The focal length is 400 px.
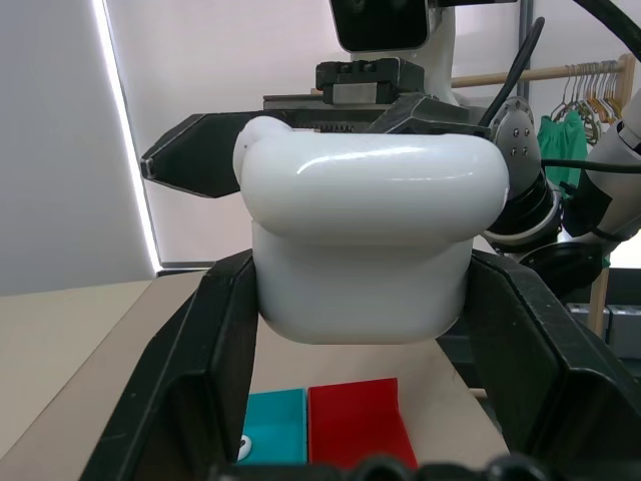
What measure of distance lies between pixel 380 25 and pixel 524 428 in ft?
0.493

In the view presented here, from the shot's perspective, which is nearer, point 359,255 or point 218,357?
point 218,357

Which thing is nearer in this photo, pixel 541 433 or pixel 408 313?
pixel 541 433

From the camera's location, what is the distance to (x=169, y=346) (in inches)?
2.55

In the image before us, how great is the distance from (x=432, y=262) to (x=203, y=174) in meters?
0.074

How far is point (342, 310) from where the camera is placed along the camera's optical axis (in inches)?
3.53

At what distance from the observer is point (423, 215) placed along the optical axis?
0.073 m

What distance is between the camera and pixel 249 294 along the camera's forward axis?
88 mm

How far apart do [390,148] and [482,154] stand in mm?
17

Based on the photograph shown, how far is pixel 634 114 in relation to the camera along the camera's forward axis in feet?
0.825

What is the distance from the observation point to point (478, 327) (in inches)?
3.44

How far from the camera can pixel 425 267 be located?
0.283 ft

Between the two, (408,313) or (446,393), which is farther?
(446,393)

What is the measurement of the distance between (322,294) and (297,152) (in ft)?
0.108

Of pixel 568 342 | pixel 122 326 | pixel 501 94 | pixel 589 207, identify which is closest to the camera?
pixel 568 342

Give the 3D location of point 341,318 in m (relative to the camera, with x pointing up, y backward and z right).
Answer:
(-0.017, -0.090, 0.005)

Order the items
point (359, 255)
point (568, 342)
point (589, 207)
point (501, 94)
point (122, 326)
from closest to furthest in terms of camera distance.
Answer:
point (568, 342) < point (359, 255) < point (501, 94) < point (589, 207) < point (122, 326)

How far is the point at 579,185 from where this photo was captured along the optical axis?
0.310 m

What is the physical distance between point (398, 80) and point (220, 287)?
0.107 meters

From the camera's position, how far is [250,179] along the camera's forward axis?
0.072 meters

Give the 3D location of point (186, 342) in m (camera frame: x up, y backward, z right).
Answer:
(-0.017, -0.065, -0.022)

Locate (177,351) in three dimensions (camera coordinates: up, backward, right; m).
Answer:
(-0.018, -0.064, -0.023)

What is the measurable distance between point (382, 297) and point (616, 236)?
0.305 metres
